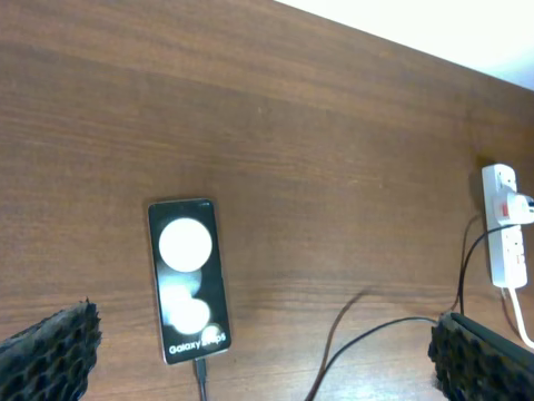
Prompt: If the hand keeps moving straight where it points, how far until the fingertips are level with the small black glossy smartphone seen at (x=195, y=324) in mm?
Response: ~212mm

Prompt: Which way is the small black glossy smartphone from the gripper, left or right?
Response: left

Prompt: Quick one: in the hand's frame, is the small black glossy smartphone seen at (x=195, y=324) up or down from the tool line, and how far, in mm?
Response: down 211mm

